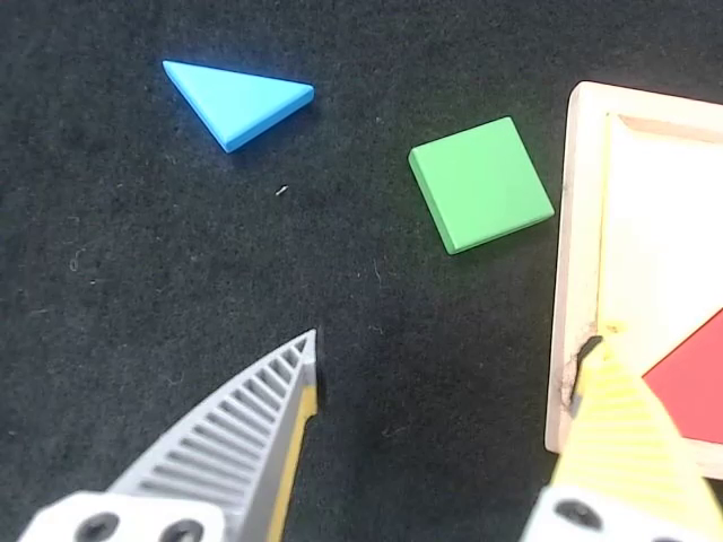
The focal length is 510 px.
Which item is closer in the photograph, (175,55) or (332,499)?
(332,499)

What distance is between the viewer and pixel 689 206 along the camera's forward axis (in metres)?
0.17

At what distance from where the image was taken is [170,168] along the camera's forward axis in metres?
0.16

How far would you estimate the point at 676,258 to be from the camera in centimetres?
16.7

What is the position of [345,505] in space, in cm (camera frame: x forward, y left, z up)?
(14.5, 0.1, -6.8)

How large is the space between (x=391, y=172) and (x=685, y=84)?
0.367 ft

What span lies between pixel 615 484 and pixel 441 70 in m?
0.14

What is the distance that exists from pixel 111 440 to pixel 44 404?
0.071 ft

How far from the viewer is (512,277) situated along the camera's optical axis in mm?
163

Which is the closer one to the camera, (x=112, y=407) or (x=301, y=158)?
(x=112, y=407)

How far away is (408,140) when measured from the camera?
0.17 metres

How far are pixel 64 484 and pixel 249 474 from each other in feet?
0.28

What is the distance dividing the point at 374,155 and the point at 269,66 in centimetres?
4.7

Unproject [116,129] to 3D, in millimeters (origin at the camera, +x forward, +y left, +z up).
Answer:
(163, 73, 43)

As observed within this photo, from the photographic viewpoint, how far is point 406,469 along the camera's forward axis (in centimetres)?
14.8

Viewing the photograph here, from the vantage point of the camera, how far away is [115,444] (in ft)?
0.47

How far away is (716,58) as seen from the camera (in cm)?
18.6

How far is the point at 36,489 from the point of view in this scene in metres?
0.14

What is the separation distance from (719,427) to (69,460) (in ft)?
0.62

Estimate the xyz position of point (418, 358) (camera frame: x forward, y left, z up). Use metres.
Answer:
(0.155, -0.021, -0.028)
